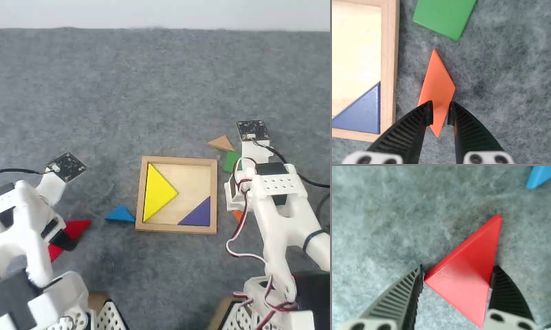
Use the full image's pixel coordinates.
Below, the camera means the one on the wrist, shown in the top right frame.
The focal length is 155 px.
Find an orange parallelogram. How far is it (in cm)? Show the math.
Position in the image: (438, 85)
Edge pixels: (421, 89), (452, 97)
Span in the image = √((452 − 421)² + (97 − 89)²) = 32 px
Physical span ≈ 2.6 cm
Depth = focal length × physical span ÷ span in the image = 155 × 2.6 ÷ 32 = 12.6 cm
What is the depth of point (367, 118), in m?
0.136
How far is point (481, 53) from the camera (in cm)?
12.3
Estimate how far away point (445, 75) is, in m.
0.123
